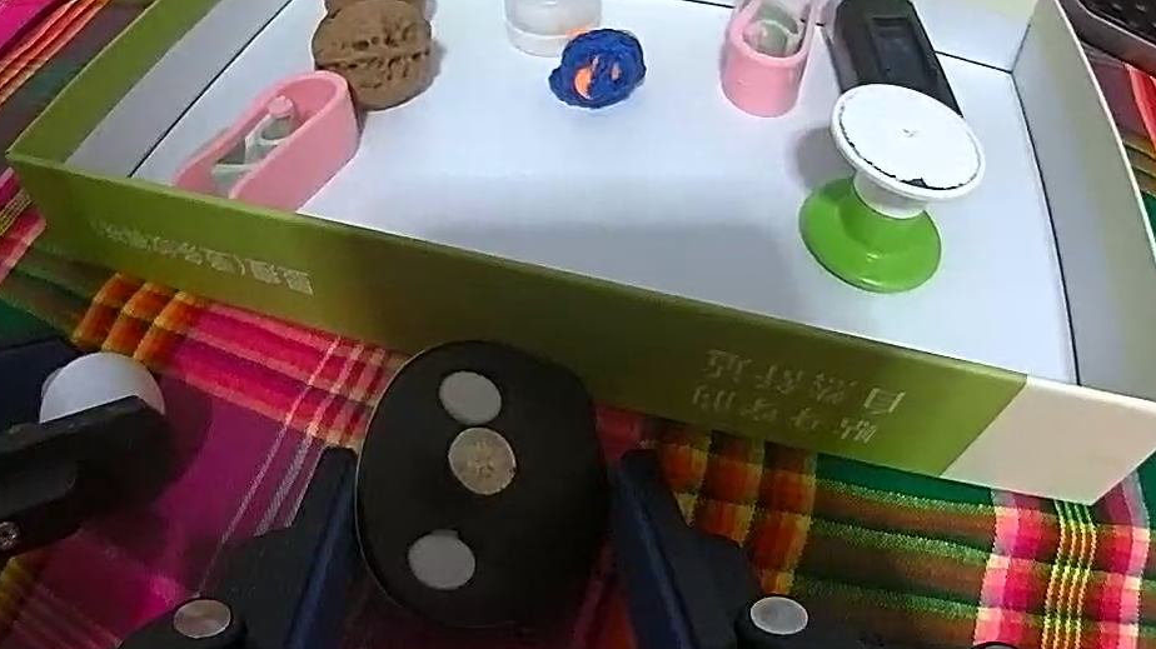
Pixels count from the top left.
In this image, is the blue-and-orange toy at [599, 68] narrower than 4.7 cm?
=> yes
